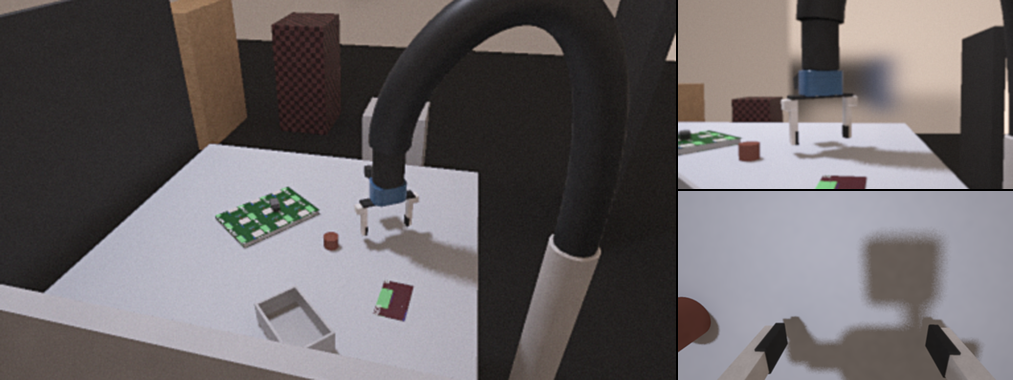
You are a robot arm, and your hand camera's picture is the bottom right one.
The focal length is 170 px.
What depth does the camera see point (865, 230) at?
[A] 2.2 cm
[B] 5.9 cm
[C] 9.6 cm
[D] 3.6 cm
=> C
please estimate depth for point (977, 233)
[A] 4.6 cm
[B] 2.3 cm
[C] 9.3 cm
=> C
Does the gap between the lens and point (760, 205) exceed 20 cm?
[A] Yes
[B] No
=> B
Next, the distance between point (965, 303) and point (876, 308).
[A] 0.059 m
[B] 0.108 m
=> A
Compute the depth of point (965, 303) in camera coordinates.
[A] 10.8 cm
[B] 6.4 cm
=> A
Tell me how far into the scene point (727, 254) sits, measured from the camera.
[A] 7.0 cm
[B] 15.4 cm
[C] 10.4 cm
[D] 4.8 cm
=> C
